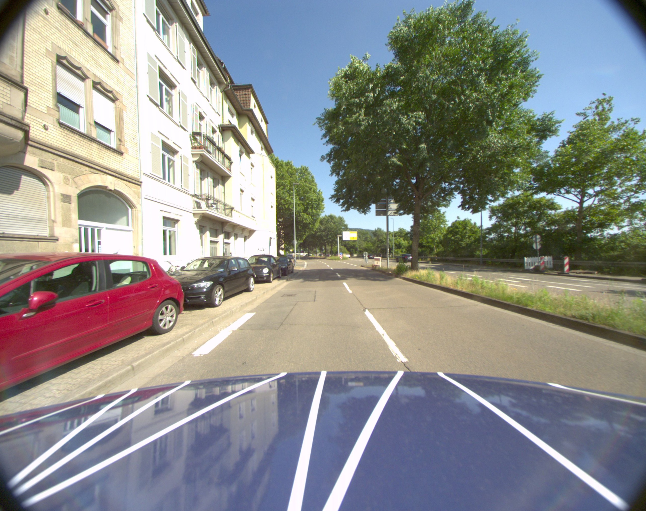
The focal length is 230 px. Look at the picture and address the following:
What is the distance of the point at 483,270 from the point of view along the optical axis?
23014 millimetres

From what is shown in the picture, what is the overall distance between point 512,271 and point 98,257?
27.2 meters

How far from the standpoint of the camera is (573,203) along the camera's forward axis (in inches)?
726

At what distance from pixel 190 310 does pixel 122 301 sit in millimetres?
2469

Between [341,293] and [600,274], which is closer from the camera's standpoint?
[341,293]

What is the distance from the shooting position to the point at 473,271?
2211cm

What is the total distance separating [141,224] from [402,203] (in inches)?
631

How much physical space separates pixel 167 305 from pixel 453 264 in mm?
34089

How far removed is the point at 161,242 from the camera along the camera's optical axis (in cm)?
1073

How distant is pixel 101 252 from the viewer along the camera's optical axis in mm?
8071

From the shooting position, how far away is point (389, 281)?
42.6 feet

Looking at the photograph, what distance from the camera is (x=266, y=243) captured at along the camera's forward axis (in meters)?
24.1

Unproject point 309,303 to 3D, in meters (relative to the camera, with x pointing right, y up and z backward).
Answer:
(-0.52, -1.57, -7.95)

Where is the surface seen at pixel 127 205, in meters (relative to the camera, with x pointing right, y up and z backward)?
(-7.78, 2.06, -8.96)

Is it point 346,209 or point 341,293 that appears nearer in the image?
point 341,293

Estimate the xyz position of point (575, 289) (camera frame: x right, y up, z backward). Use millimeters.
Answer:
(11131, -1400, -10049)

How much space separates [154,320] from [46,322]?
4.98 feet

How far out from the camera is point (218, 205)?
54.1 ft

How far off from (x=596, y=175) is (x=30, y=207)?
3218cm

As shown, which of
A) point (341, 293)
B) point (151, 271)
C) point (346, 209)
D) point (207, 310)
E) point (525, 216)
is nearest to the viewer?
point (151, 271)

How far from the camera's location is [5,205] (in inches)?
224

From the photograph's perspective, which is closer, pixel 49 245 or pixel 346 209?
pixel 49 245

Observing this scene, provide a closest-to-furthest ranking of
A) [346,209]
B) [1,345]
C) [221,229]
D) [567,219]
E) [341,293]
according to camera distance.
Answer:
[1,345], [341,293], [346,209], [221,229], [567,219]
